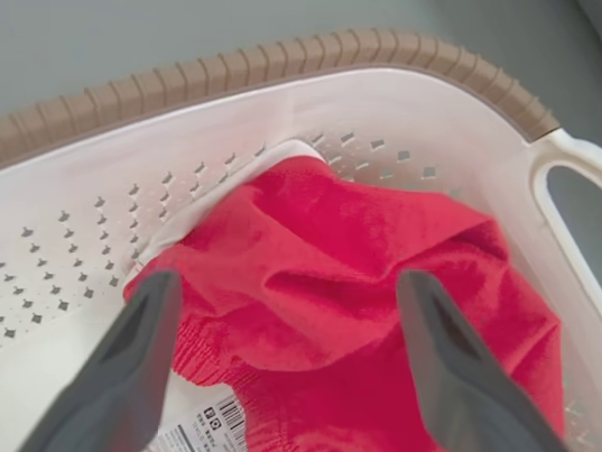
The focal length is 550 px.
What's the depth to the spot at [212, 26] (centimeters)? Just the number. 34.4
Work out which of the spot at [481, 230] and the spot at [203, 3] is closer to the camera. spot at [481, 230]
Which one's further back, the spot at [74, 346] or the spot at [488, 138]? spot at [74, 346]
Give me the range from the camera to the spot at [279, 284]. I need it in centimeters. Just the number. 18.3
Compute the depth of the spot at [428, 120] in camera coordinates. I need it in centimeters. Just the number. 20.5
